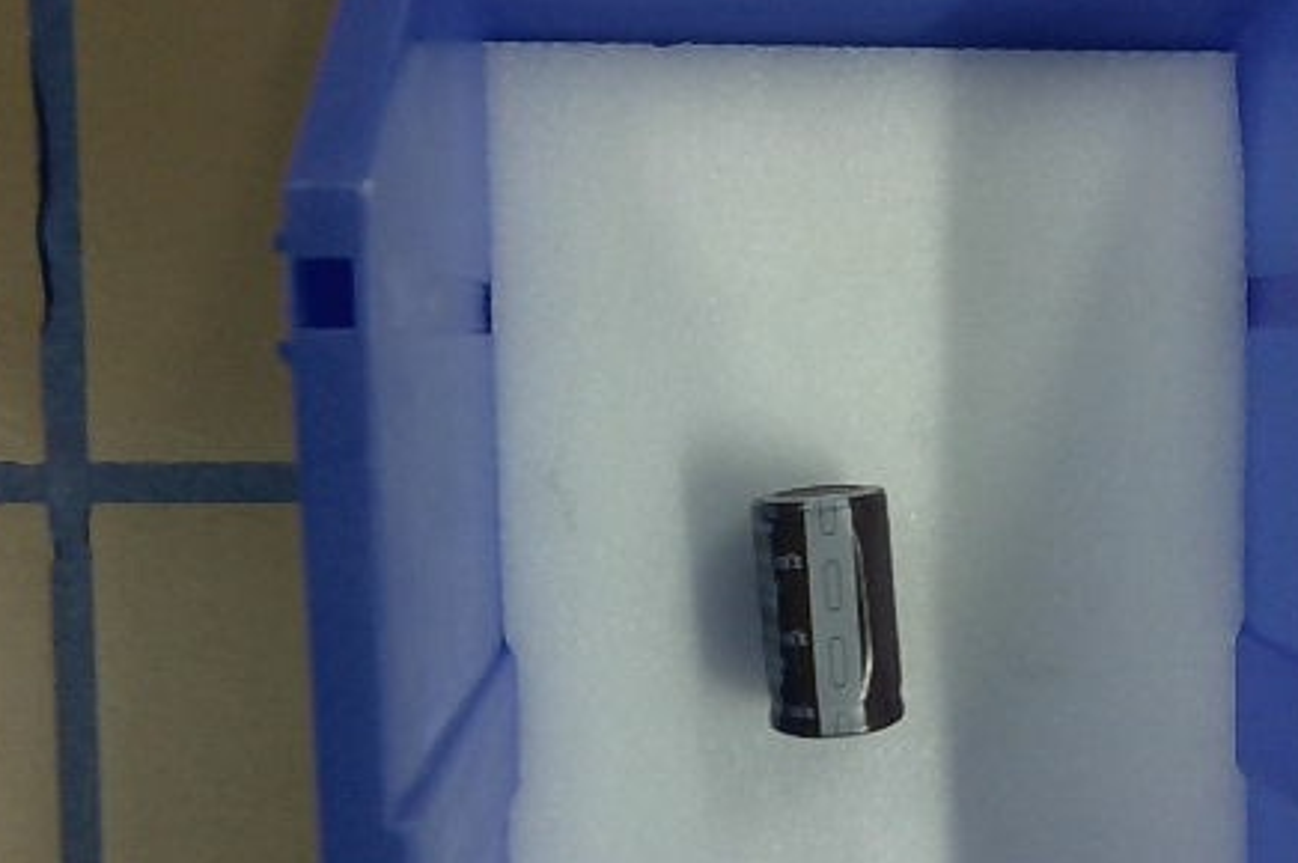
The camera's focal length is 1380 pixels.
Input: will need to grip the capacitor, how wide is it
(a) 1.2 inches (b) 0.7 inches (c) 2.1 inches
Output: (a)
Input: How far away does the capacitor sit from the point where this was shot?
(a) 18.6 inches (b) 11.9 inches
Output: (b)
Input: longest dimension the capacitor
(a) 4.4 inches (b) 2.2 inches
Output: (b)
